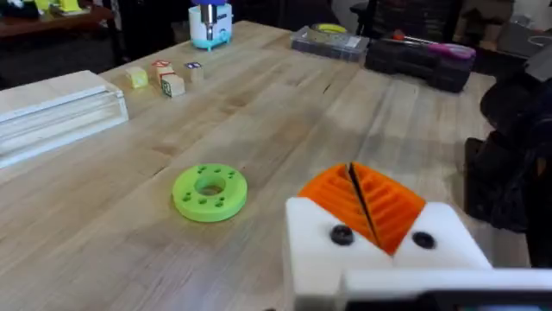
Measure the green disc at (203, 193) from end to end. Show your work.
Actual span ≈ 8.5 cm
Edges: (172, 193), (246, 193)
Apparent span = 246 - 172 = 74 px
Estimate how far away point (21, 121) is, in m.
0.43
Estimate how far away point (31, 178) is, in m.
0.40
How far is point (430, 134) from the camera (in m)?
0.56
